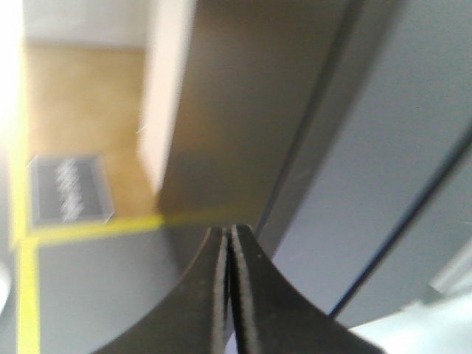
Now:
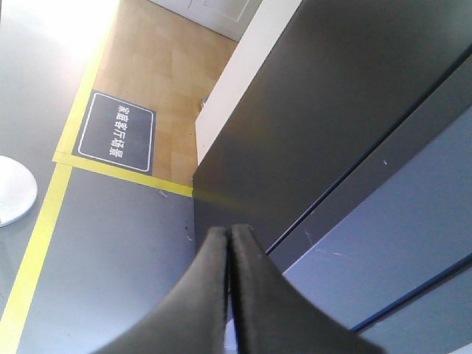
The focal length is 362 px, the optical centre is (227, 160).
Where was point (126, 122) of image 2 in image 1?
[74, 176]
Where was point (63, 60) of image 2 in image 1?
out of view
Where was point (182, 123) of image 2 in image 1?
[128, 156]
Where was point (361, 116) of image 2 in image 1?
[275, 125]
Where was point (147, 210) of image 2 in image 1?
[123, 257]
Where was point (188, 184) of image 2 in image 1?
[152, 216]
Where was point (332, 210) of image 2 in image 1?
[280, 217]
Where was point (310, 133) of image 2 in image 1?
[240, 148]
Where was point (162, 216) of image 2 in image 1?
[139, 257]
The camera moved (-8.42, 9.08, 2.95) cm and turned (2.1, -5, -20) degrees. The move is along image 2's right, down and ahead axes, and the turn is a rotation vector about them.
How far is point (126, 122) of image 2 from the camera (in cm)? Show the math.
In image 1: (74, 176)
Lens distortion: small
With the camera's turn undone = (74, 176) rotated by (-2.1, 5, 20) degrees = (111, 142)
Disparity in y = 142 - 122 = 20 px
Pixels from centre = 142 - 160 = -18 px
Depth = (focal length · move down - pixels from centre · move ahead) / disparity = (362 · 9.08 - (-18) · 2.95) / 20 = (3286.96 - (-53.1)) / 20 = 3340.06 / 20 = 167.0 cm
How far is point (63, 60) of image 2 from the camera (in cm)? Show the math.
In image 1: out of view, so can't triangulate
Estimated depth ≈ 175.7 cm
